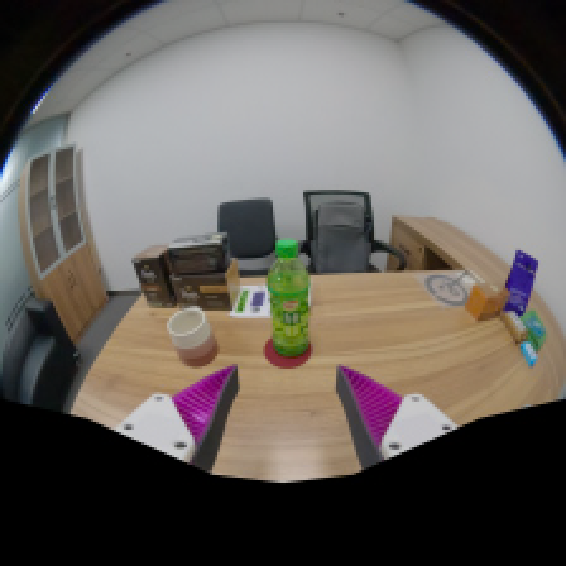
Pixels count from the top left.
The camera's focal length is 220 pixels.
<question>Which is farther out, the green plastic bottle at (291, 296) or the dark red coaster at (289, 357)?</question>
<answer>the dark red coaster</answer>
<question>How far apart, point to point, are the spot at (435, 248) and the long wooden table at (380, 355) (centimetres)?</question>
<answer>74.9 cm</answer>
<question>If I'm looking through this camera, how far away is the long wooden table at (380, 355) (centimetres)?</question>
<answer>36.4 cm</answer>
<question>Along the viewing direction, how far away is the spot at (403, 264) (centimetres)?</question>
<answer>101.1 cm</answer>
<question>The spot at (395, 193): less than 110 cm from camera?</question>
<answer>no</answer>
<question>Taking the spot at (415, 281) as the reference, how far behind it is the spot at (198, 223) in depth (centimetres)?</question>
<answer>106.2 cm</answer>
<question>Is the distance from the camera to the spot at (397, 342) smaller than the distance from the camera to the spot at (314, 190)?</question>
<answer>yes</answer>
